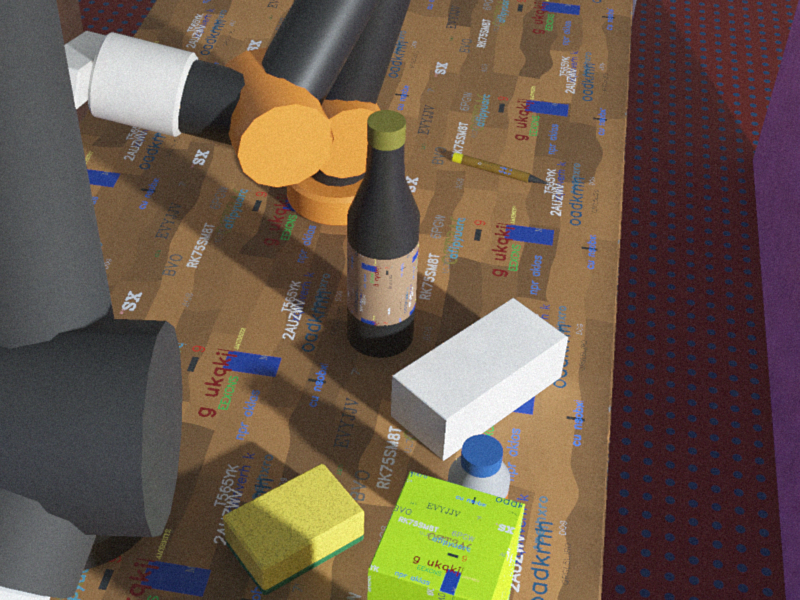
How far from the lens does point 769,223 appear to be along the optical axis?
7.447 ft

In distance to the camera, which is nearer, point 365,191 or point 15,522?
point 15,522

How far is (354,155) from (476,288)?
0.171 metres

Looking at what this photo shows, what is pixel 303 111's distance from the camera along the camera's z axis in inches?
37.10

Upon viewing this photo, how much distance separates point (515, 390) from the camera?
1.009 meters

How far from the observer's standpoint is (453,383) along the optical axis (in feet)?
3.218

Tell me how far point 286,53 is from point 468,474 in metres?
0.362

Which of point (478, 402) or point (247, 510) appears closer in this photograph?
point (247, 510)

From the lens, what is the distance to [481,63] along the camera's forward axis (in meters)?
1.420

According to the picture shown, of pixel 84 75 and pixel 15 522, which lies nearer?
pixel 15 522

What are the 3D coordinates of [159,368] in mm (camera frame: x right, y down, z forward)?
(-109, 31, 549)

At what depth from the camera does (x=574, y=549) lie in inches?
36.54

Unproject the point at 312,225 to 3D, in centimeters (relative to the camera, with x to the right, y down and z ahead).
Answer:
(-8.6, -7.3, 119.7)

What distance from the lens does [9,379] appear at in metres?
0.521

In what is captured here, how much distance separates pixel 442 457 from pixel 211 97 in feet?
1.121

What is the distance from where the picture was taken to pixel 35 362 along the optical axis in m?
0.525

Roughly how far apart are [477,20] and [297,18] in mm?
564
